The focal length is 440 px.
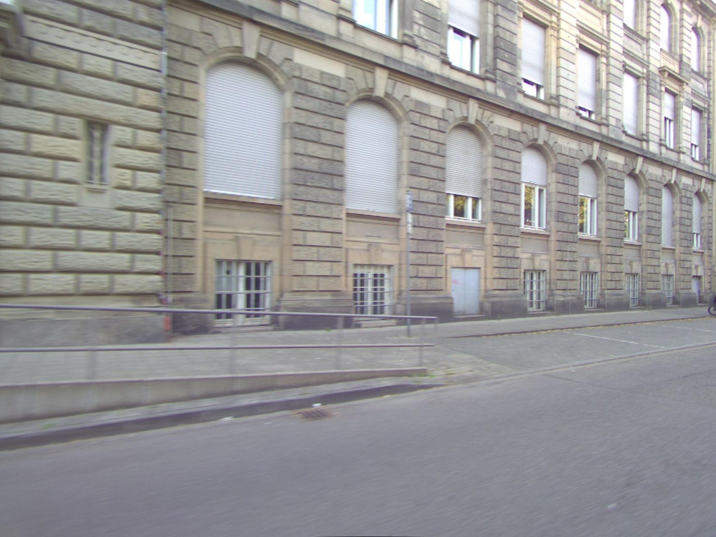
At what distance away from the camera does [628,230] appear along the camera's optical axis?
65.7ft

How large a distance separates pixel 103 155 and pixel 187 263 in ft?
7.97

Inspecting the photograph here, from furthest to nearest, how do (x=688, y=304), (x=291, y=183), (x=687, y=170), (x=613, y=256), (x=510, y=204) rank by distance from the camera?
(x=687, y=170), (x=688, y=304), (x=613, y=256), (x=510, y=204), (x=291, y=183)

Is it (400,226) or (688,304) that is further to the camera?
(688,304)

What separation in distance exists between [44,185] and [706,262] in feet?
96.2

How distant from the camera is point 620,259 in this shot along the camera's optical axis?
19005 mm

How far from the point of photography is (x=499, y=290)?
1433cm

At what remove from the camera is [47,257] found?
23.0 feet

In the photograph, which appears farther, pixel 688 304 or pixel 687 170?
pixel 687 170

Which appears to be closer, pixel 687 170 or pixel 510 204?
pixel 510 204

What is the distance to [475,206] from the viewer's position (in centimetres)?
1445

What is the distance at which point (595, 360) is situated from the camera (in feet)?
26.0

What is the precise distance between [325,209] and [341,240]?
918 mm

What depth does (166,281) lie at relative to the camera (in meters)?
8.87

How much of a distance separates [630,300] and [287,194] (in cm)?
1706

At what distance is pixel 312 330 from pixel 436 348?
2.93 meters

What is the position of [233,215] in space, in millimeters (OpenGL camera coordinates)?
(-2757, 1147, -9908)

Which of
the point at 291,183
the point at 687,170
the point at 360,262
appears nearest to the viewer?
the point at 291,183

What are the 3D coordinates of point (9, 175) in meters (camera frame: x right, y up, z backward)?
(-5.20, 1.33, -6.78)

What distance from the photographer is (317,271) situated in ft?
35.4

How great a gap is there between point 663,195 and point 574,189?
335 inches

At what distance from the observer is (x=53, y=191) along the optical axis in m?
7.00

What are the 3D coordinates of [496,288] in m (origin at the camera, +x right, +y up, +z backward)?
(4.57, -0.63, -14.34)
